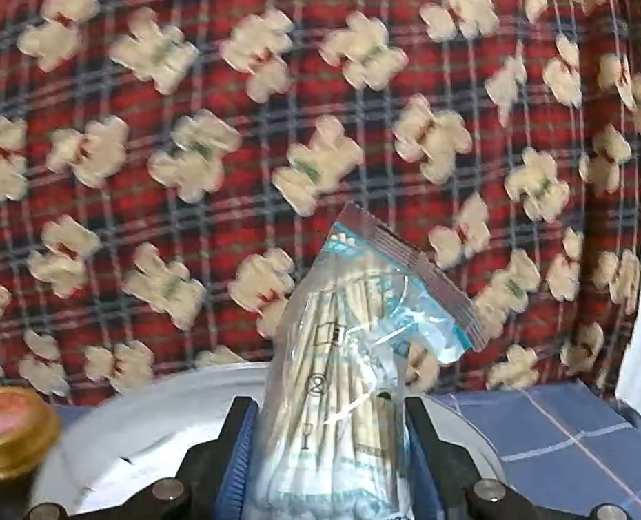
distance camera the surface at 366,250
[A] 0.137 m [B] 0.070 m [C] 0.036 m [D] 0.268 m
A
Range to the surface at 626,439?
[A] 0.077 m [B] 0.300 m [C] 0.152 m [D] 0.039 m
B
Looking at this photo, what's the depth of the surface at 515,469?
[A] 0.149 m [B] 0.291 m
B
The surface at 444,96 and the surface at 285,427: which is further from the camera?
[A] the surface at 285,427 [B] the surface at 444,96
B
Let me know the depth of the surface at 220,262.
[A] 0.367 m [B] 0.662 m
A
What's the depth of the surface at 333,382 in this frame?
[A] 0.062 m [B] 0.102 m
B
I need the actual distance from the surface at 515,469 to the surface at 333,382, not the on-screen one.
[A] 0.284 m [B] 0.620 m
A
